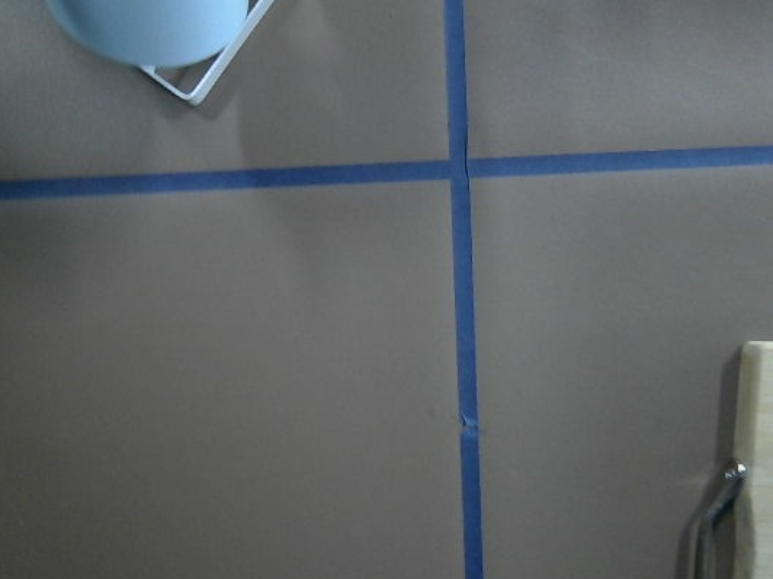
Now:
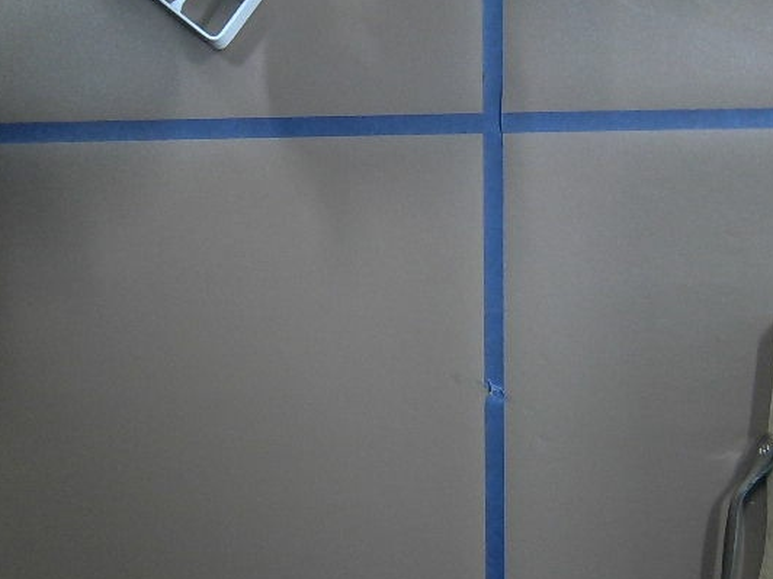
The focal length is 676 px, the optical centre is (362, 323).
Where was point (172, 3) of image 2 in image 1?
[144, 66]
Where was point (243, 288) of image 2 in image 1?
[223, 333]
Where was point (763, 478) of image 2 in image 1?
[730, 502]
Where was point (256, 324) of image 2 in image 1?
[236, 368]
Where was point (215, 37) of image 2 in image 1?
[189, 95]
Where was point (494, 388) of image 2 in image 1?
[469, 422]
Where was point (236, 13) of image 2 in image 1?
[208, 72]
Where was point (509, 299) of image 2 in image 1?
[480, 337]
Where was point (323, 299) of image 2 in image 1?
[301, 342]
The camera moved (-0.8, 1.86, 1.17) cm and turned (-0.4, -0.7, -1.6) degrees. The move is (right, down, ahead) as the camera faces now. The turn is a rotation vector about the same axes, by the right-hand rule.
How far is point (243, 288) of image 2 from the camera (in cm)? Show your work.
Same point in image 1: (223, 333)
Lens distortion: small
With the camera's turn undone = (223, 333) rotated by (0.4, 0.7, 1.6) degrees = (231, 325)
Parallax in y = 325 - 288 = 37 px
Pixels from centre = 325 - 323 = 2 px
Depth = (focal length * move down - pixels from centre * move ahead) / parallax = (676 * 1.86 - 2 * 1.17) / 37 = (1257.36 - 2.34) / 37 = 1255.02 / 37 = 33.9 cm
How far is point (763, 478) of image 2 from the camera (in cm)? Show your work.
Same point in image 1: (730, 502)
Lens distortion: small
With the camera's turn undone = (730, 502) rotated by (0.4, 0.7, 1.6) degrees = (735, 509)
Parallax in y = 509 - 478 = 31 px
Pixels from centre = 509 - 323 = 186 px
Depth = (focal length * move down - pixels from centre * move ahead) / parallax = (676 * 1.86 - 186 * 1.17) / 31 = (1257.36 - 217.62) / 31 = 1039.74 / 31 = 33.5 cm
